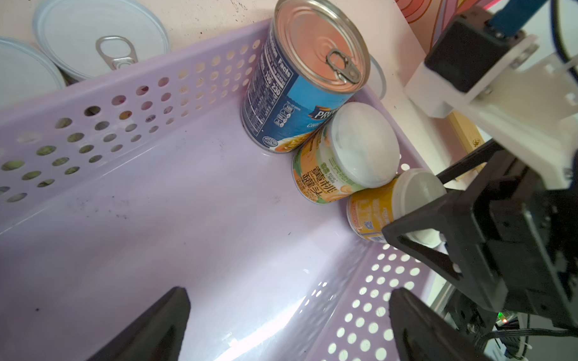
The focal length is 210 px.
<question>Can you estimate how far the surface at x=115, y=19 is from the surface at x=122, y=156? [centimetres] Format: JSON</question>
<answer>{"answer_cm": 9.3}</answer>
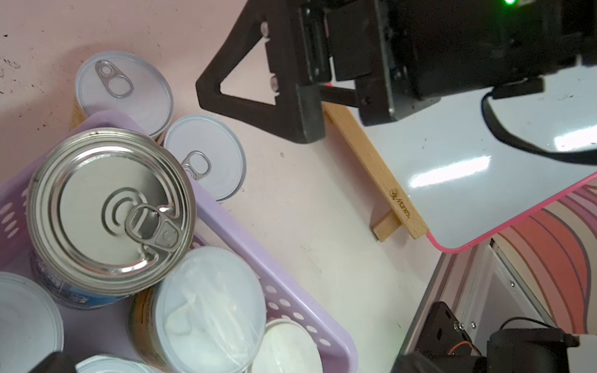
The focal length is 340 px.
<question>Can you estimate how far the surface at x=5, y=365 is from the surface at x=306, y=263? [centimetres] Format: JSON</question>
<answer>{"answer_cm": 27.4}</answer>
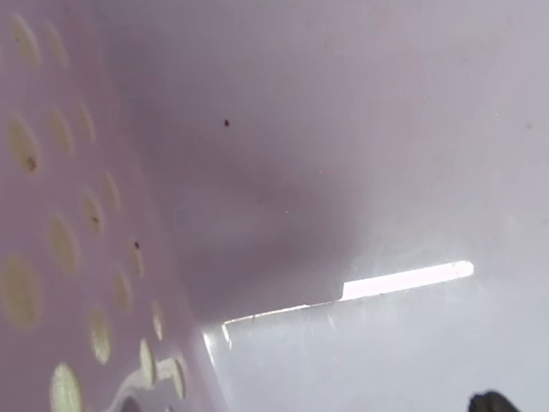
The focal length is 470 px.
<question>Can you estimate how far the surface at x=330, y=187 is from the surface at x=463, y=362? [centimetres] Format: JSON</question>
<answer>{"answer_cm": 7.3}</answer>
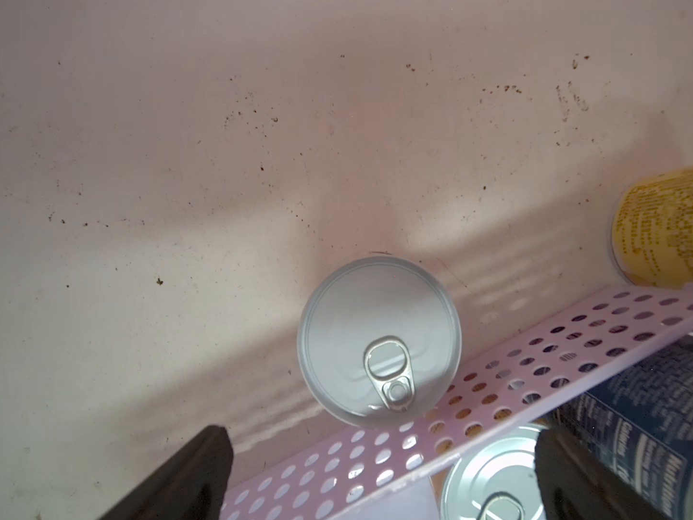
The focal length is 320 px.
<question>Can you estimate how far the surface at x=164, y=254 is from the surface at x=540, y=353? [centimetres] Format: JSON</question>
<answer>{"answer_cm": 22.6}</answer>
